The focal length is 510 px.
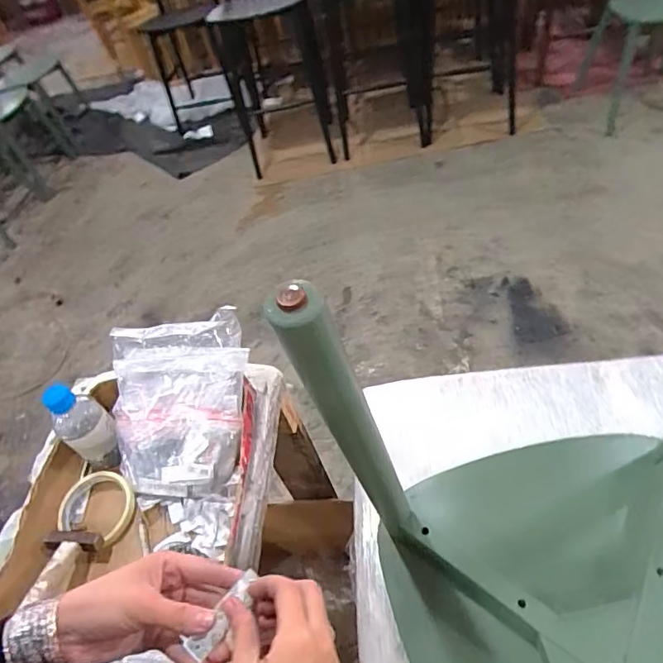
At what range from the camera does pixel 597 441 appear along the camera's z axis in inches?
26.85

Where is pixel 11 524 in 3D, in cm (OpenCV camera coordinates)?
(-40.6, 24.5, 64.5)

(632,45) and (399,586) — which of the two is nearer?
(399,586)

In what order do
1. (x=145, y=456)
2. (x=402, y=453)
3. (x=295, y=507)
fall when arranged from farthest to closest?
(x=295, y=507) → (x=402, y=453) → (x=145, y=456)

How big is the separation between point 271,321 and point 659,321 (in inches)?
69.19

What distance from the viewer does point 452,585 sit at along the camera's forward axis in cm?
58.8

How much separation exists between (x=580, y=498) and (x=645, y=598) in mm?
126

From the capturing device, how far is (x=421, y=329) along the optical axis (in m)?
1.816

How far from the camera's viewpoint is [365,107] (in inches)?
105.19

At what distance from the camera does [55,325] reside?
233.0 cm

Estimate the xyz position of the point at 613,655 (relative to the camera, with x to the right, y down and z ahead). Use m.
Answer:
(0.282, 0.323, 0.509)

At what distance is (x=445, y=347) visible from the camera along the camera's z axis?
1.703 m

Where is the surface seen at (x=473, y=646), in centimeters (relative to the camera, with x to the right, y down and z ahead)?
(15.9, 35.3, 57.0)

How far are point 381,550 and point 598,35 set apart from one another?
260.0 centimetres

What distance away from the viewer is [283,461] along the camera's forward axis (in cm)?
92.6

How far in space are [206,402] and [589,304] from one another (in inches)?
60.07

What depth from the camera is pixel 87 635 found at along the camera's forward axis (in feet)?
1.132

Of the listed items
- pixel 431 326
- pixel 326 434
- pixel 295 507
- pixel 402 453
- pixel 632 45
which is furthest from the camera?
pixel 632 45

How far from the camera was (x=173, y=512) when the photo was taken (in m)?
0.603

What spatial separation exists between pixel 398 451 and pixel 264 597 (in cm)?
42.2

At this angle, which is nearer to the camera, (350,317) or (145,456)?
(145,456)

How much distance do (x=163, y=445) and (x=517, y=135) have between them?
7.769 feet
